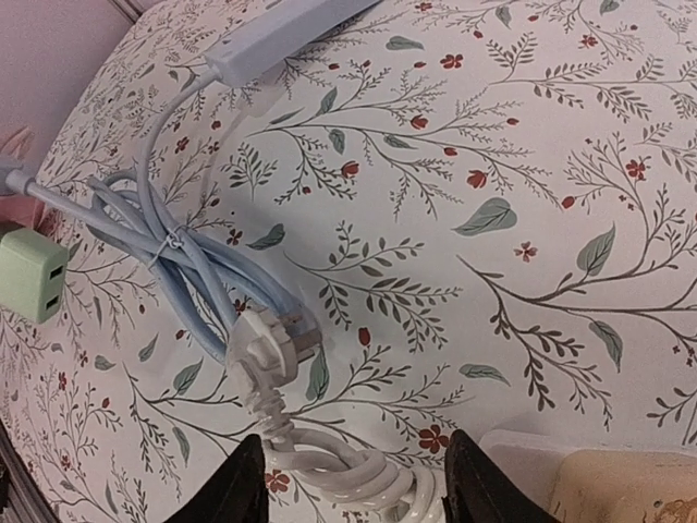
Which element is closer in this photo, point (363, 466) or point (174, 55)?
point (363, 466)

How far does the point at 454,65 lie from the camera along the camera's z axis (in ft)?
0.744

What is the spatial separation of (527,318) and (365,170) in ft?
0.414

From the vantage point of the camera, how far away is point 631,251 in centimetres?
15.2

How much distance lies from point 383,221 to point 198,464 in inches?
7.30

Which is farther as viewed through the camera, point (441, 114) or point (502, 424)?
point (441, 114)

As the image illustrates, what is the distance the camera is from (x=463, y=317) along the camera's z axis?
173 mm

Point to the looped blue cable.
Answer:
(186, 272)

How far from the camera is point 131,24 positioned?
0.556m

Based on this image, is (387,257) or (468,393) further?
(387,257)

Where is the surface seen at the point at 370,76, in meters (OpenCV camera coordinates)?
(0.015, -0.133, 0.248)

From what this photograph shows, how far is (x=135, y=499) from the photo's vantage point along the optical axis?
0.650 feet

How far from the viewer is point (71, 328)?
27.9cm

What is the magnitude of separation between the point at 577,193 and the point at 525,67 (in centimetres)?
10.1

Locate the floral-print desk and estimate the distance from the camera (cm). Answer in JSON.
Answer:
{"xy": [490, 131], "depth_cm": 20.1}

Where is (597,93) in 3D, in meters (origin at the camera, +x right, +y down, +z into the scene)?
(0.158, -0.106, 0.185)

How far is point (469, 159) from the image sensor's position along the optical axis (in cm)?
20.0

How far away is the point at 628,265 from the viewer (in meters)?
0.151

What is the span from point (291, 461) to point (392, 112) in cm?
20.8
